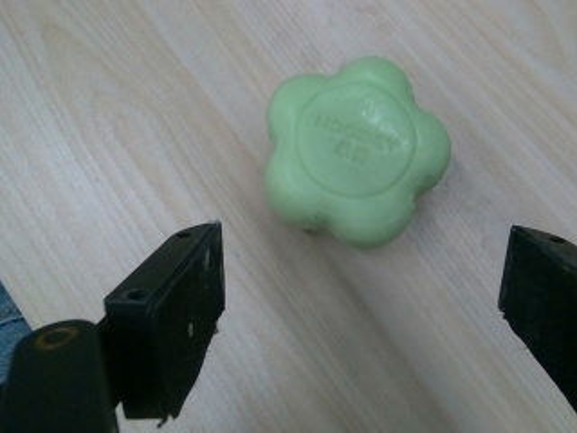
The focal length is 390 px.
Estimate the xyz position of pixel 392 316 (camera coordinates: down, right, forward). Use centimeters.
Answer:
(3.9, 4.1, 15.1)

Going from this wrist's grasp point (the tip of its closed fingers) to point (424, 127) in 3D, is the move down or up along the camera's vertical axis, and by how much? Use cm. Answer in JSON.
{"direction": "up", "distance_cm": 3.6}

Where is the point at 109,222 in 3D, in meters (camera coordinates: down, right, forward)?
(0.003, -0.071, 0.163)

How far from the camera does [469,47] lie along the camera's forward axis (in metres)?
0.163

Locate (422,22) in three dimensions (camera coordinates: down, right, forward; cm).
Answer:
(-8.5, 5.9, 16.6)

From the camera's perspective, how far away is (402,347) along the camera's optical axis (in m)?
0.149

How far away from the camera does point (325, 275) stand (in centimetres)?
15.5

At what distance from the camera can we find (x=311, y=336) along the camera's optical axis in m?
0.152

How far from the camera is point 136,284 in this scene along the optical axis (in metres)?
0.070

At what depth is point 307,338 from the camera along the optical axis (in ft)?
0.498

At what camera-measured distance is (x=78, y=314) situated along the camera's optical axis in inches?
6.24

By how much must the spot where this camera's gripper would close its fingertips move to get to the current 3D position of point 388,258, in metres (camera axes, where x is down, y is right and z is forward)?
(0.010, 0.021, 0.043)

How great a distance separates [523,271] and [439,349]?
7.5 cm

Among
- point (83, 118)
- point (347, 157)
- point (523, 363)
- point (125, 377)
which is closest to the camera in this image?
point (125, 377)

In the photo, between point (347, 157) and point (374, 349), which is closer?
point (347, 157)

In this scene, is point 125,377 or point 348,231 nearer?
point 125,377

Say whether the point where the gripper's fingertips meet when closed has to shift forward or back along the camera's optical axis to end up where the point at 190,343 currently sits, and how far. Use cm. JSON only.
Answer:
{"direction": "back", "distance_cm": 3.3}

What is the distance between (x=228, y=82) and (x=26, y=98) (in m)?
0.083

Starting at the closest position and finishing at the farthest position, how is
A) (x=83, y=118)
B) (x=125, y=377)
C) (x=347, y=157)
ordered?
(x=125, y=377)
(x=347, y=157)
(x=83, y=118)

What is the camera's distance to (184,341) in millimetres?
76

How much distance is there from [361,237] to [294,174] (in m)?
0.029

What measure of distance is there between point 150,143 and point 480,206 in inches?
5.42

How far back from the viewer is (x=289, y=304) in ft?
0.505

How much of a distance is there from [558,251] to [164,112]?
0.489 ft

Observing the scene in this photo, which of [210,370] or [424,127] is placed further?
[210,370]

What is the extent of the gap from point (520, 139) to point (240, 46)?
0.411ft

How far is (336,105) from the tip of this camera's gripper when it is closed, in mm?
46
